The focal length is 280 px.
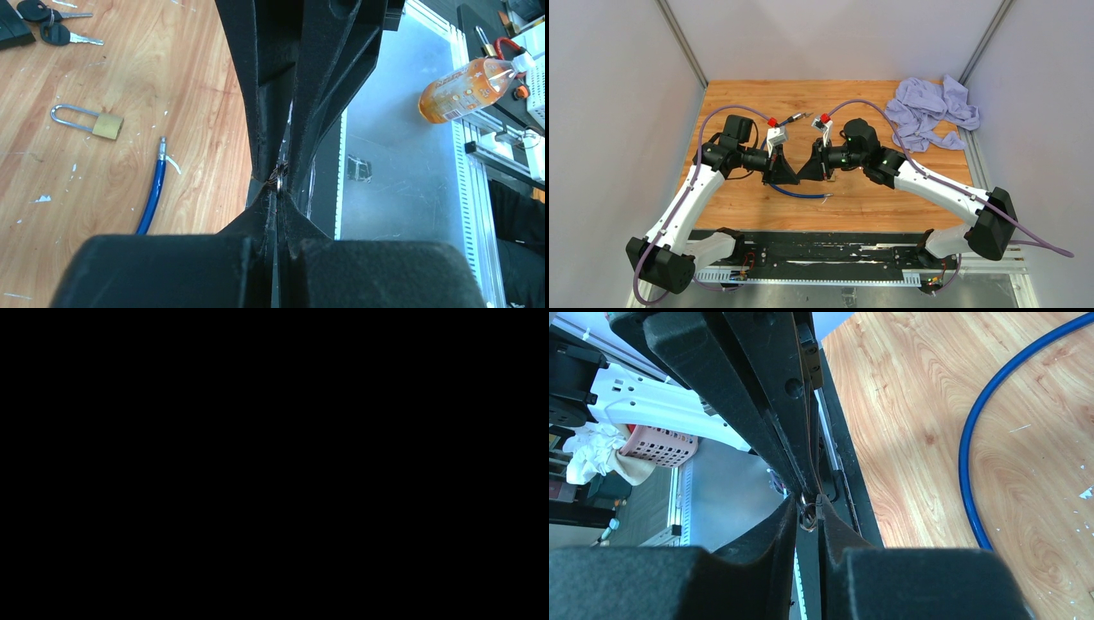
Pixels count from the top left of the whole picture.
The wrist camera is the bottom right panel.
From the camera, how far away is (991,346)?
376 mm

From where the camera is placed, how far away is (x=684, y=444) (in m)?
0.779

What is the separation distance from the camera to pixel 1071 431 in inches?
11.67

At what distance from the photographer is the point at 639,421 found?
355 millimetres

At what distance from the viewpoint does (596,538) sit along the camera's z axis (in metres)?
3.773

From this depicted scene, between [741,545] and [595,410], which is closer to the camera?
[741,545]

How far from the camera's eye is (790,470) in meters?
0.143

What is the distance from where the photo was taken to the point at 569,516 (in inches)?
138.96

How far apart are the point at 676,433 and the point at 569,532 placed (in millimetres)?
4117

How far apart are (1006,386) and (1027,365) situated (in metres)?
0.033

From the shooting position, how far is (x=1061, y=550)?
27.3cm

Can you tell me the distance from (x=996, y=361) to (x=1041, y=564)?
25.7 cm

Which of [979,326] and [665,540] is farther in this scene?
[665,540]

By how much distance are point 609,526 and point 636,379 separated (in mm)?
4145

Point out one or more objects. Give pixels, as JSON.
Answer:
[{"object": "ring", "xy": [808, 516]}]

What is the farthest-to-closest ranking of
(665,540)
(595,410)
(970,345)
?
(665,540) → (970,345) → (595,410)

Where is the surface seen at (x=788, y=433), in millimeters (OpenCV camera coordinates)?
(-14, -15, 131)

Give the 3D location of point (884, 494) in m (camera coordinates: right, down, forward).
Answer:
(0.097, 0.044, 0.411)
